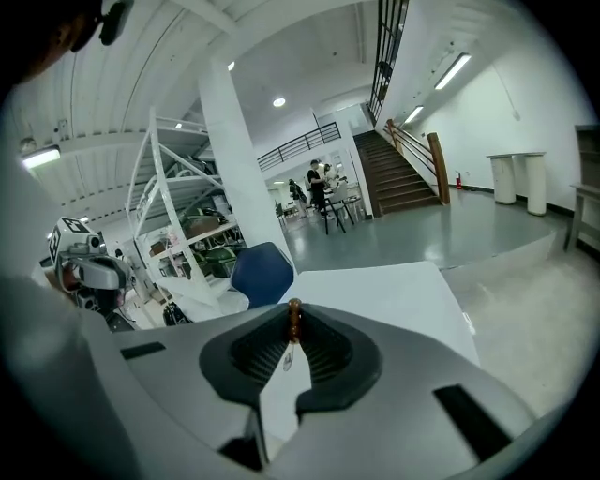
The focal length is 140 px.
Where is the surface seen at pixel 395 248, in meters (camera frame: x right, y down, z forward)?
(1.045, 0.128, 1.364)

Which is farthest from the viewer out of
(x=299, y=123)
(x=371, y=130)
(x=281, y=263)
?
(x=299, y=123)

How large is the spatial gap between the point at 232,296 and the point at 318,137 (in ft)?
21.725

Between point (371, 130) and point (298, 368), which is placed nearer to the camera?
point (298, 368)

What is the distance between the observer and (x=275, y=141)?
5943mm

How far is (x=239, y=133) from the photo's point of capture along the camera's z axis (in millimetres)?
955

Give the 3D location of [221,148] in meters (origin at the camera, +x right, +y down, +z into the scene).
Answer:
(-0.602, -0.692, 0.919)

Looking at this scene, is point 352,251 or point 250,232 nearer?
point 250,232

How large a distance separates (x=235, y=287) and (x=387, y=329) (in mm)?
1061

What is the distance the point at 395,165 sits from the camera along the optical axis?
2.985 meters

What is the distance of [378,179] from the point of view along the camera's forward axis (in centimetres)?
300.9

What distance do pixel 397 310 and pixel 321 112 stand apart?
7488 mm

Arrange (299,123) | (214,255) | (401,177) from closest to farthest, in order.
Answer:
(214,255) → (401,177) → (299,123)

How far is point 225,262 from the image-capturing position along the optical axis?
1.085 meters

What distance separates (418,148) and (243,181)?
12.288 ft

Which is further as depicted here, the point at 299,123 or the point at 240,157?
the point at 299,123

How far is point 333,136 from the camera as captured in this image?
523.9 centimetres

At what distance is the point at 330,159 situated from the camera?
5525 millimetres

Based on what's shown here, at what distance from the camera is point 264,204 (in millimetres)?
1130

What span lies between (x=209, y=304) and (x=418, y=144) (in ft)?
14.880

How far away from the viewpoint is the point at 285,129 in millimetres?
5630

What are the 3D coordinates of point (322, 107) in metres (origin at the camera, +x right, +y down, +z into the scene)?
(1.059, -5.739, 4.909)

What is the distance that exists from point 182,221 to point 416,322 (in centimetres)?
168.1
